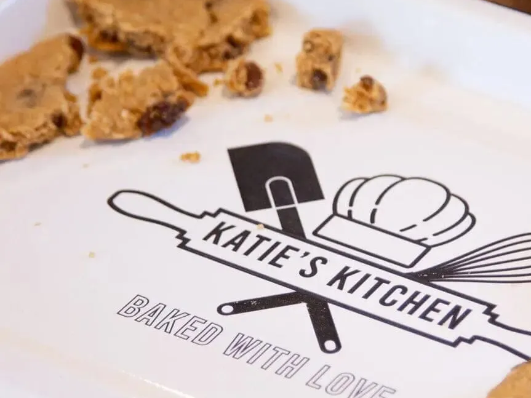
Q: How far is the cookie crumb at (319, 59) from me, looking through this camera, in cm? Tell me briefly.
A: Close to 35.7 cm.
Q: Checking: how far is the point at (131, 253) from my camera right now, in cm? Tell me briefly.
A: Roughly 32.4 cm.
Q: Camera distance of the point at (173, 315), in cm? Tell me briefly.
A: 31.1 cm or so.
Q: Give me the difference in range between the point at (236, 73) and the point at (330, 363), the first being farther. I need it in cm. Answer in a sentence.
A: My estimate is 5.6 cm.
